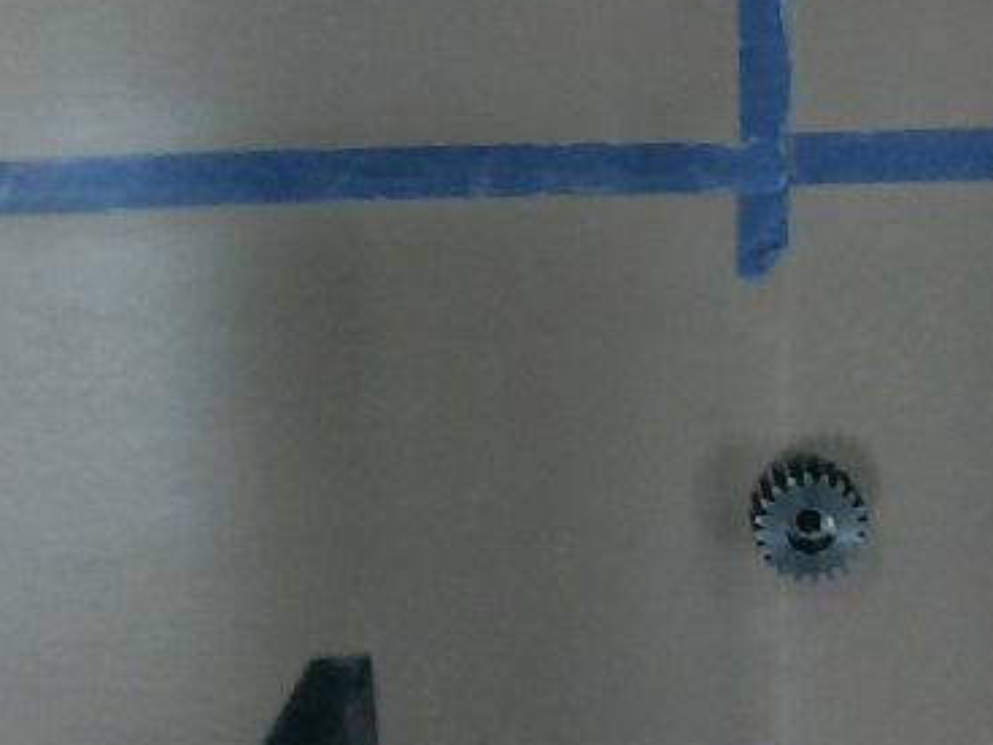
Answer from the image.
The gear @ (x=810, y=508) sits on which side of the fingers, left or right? Pretty sure it's right.
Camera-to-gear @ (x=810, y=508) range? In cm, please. The gear @ (x=810, y=508) sits about 22.4 centimeters away.
